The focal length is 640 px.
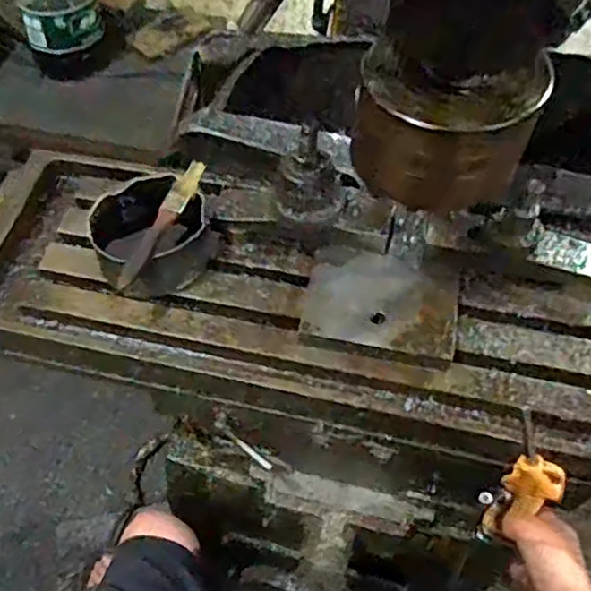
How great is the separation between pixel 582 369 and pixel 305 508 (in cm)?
28.7

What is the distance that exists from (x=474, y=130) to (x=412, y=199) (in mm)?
69

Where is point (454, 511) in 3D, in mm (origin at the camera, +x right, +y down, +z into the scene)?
(158, 221, 667)

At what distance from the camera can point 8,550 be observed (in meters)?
1.247

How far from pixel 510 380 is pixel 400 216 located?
0.557ft

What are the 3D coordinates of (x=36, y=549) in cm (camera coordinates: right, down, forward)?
(-54.5, 53.6, 124.8)

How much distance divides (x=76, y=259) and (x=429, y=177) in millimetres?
331

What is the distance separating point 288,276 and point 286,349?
8.0 cm

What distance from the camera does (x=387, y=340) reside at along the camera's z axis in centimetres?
56.7

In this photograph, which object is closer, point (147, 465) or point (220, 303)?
point (220, 303)

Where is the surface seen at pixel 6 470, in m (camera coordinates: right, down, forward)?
(-0.665, 0.402, 1.373)

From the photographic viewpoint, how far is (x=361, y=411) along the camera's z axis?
55.8cm

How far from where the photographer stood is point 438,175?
514mm

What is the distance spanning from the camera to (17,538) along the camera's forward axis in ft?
4.138

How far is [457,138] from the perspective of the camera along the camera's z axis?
0.491m

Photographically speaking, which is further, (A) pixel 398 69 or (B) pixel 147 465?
(B) pixel 147 465

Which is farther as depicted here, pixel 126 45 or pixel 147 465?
pixel 126 45

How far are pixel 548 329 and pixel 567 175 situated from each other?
155mm

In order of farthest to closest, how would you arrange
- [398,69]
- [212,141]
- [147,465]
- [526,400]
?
1. [147,465]
2. [212,141]
3. [526,400]
4. [398,69]

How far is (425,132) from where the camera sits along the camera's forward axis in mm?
496

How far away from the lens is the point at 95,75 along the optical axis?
1530mm

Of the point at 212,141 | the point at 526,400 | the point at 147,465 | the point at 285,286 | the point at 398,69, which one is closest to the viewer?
the point at 398,69

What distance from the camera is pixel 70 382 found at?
1.518 meters
